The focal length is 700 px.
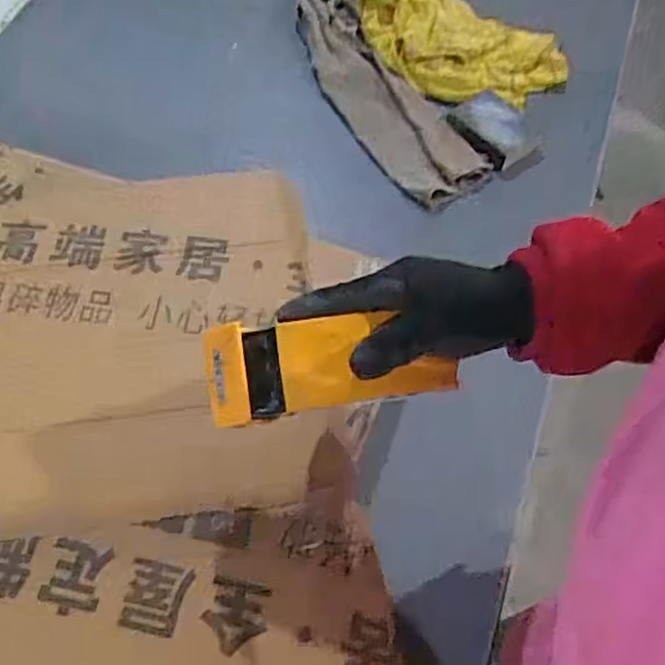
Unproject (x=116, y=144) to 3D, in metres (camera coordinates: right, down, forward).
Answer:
(-0.314, -0.270, 1.023)

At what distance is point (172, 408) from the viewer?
552mm

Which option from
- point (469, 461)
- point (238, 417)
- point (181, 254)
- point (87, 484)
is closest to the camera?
point (238, 417)

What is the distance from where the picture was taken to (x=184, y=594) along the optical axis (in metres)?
0.470

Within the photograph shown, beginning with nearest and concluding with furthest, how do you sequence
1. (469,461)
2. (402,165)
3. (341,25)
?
(469,461) < (402,165) < (341,25)

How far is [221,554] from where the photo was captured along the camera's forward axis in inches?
19.30

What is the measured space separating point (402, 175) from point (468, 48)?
24.9 cm

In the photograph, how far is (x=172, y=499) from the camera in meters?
0.506

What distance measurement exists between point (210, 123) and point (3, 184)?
13.41 inches

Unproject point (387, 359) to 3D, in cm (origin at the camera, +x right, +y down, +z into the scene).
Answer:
(3.3, 1.8, 44.1)

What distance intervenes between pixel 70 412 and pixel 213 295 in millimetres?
160

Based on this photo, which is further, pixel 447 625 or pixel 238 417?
pixel 447 625

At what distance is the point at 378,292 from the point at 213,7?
78.5 centimetres

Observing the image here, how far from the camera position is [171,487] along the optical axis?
510mm

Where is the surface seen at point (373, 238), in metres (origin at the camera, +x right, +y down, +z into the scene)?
(0.048, -0.112, 0.881)

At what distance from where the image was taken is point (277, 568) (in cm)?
49.1

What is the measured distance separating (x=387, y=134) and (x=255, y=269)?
1.221 feet

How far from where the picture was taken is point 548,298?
0.433 m

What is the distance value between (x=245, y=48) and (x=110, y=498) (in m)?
0.730

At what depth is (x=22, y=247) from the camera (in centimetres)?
63.4

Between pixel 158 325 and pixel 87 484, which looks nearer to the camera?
pixel 87 484

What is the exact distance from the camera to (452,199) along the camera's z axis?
35.09 inches

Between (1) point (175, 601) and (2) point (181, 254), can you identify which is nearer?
(1) point (175, 601)
